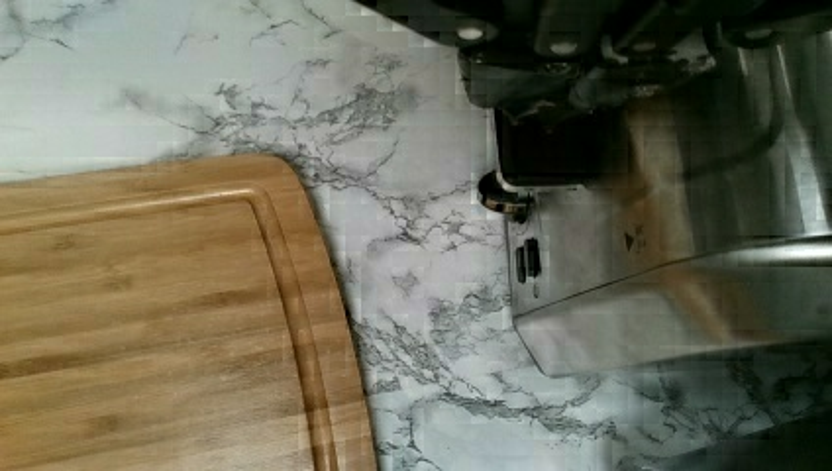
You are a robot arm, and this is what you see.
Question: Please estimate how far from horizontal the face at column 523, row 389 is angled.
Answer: Roughly 0°.

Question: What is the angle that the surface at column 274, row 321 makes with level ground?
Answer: Roughly 3°.

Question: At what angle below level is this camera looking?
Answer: Roughly 75°.

